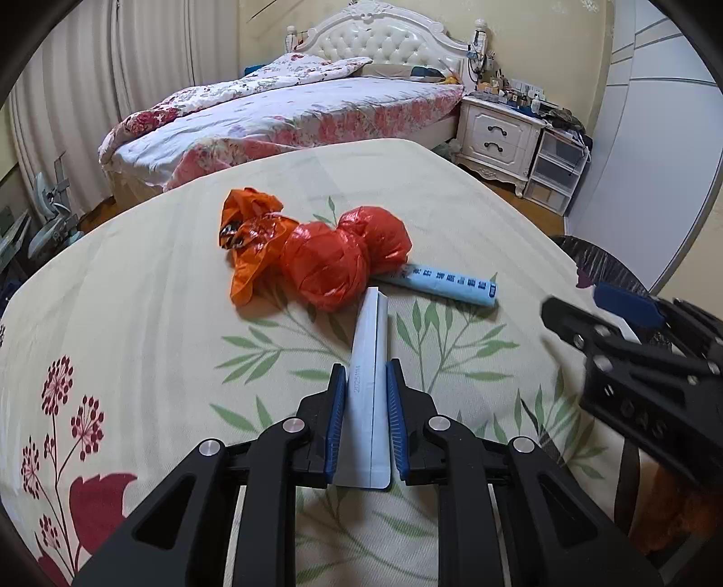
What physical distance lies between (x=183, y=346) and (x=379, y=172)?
241mm

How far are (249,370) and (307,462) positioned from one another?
0.078 m

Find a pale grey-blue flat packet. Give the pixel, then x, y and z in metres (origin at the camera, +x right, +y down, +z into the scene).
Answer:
(369, 352), at (0.002, 0.022, 0.121)

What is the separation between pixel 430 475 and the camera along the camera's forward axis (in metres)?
0.063

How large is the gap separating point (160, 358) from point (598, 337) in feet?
0.732

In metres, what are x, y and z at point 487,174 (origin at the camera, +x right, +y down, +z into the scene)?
(0.806, -0.858, 1.570)

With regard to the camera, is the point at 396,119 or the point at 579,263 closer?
the point at 579,263

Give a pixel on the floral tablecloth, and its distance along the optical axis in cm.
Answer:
(136, 316), 14.7 cm

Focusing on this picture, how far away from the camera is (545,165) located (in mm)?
1327

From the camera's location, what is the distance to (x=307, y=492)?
3.69 inches

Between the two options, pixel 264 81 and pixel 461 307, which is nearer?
pixel 461 307

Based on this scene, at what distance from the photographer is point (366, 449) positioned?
98mm

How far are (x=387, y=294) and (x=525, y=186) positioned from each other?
183.9 centimetres

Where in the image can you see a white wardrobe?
(655, 158)

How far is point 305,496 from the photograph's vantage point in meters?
0.092

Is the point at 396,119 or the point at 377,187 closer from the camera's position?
the point at 377,187

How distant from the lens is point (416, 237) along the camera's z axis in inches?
7.74

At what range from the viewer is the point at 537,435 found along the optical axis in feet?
0.350

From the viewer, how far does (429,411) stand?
85mm

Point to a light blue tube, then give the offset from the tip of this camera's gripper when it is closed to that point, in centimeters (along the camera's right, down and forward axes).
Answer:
(448, 285), offset (4.7, -4.5, 2.3)

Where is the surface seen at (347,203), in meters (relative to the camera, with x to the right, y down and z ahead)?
(-0.016, -0.085, 0.226)
